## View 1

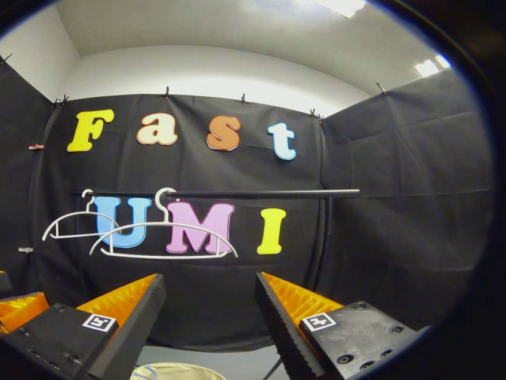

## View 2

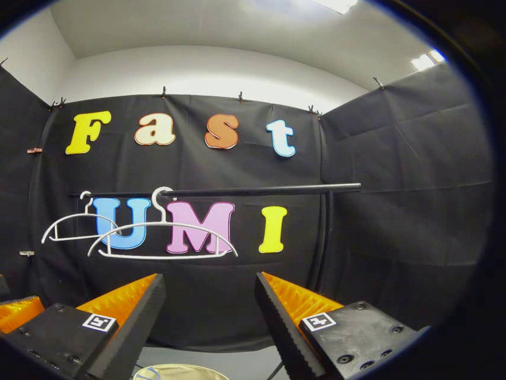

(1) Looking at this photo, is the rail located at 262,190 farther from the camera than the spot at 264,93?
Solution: no
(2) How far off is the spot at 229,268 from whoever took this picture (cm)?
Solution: It's 97.3 cm away.
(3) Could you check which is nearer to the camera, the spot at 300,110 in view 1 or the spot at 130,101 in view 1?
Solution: The nearer one is the spot at 130,101 in view 1.
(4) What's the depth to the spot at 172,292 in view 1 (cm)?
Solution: About 85.4 cm from the camera.
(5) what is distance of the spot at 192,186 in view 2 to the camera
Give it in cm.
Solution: Looks like 94.7 cm.
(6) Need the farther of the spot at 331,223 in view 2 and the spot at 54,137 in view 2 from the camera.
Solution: The spot at 54,137 in view 2 is the farther one.
